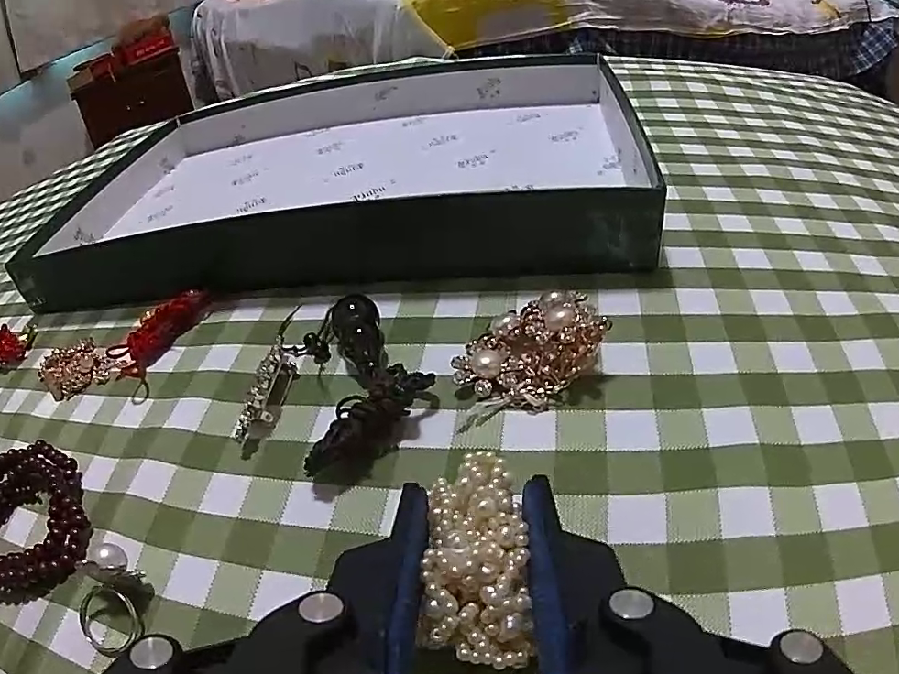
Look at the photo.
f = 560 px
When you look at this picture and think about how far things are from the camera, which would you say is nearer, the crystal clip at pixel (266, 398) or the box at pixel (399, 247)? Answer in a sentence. The crystal clip is nearer.
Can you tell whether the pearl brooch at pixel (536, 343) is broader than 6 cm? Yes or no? no
